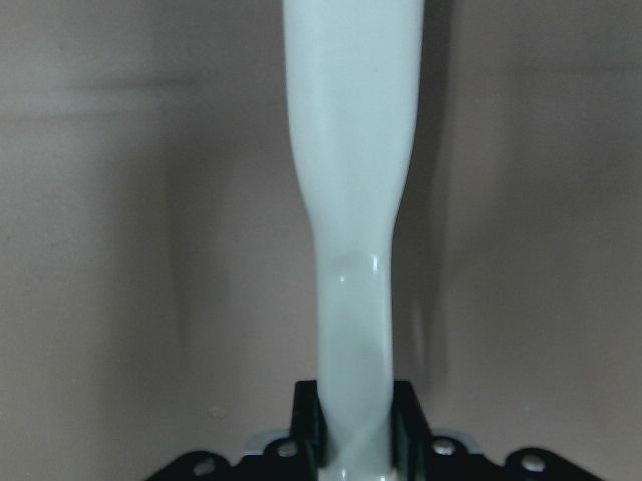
Depth order question: does pixel (143, 185) come after pixel (402, 39) going away from the camera?
=> Yes.
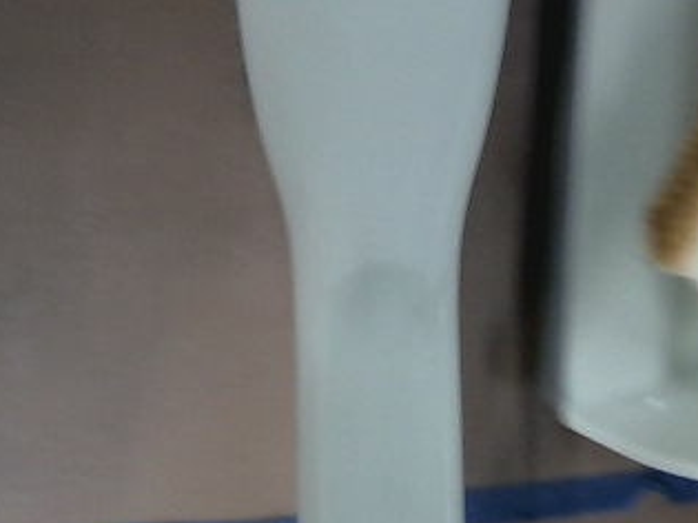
Depth order question: does pixel (676, 52) come after pixel (453, 187) going away from the camera?
=> Yes.
